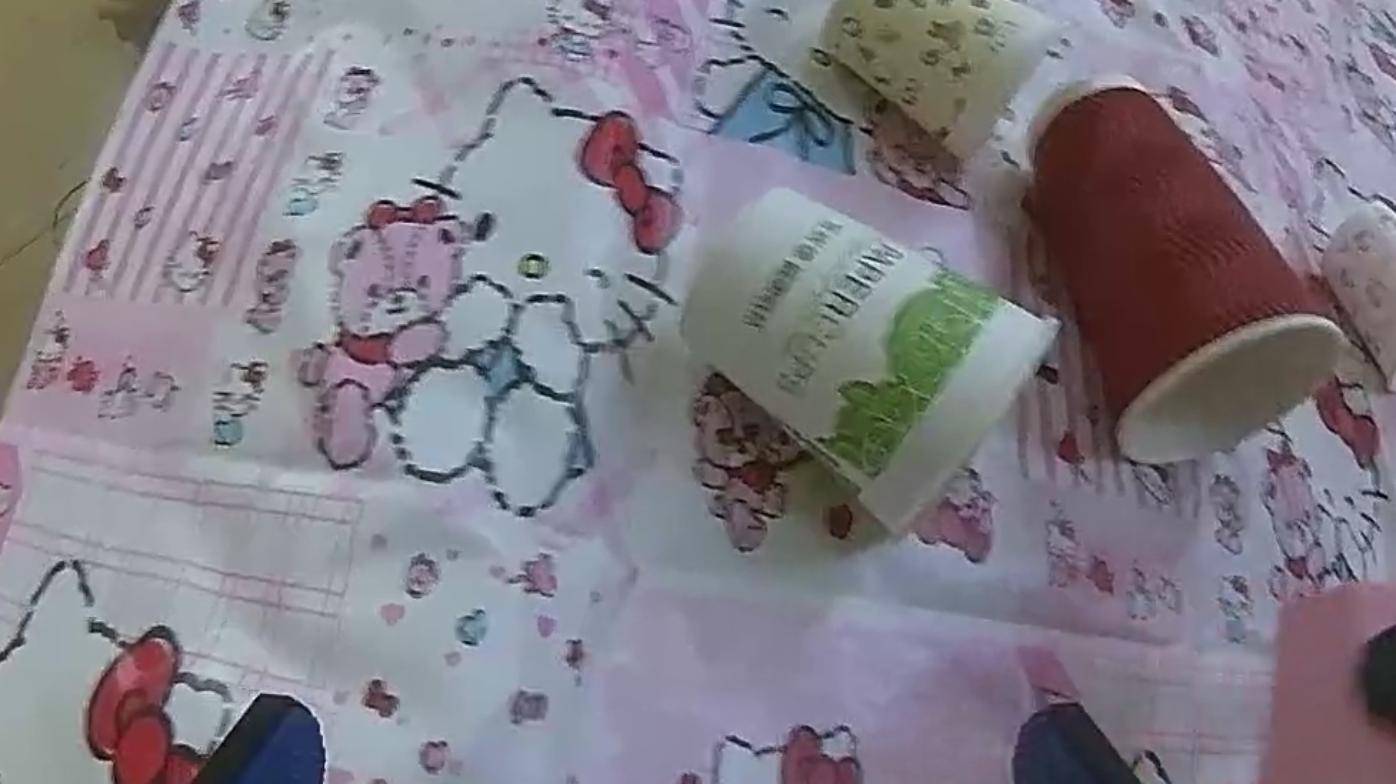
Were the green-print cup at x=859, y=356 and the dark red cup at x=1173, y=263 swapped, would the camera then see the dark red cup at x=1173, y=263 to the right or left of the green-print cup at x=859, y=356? left
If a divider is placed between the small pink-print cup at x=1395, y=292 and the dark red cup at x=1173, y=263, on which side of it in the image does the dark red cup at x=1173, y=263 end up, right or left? left
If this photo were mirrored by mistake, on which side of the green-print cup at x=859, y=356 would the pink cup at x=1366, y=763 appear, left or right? left
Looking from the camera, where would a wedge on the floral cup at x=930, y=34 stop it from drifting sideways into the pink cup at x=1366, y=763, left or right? right
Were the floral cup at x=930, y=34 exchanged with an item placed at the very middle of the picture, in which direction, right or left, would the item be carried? right
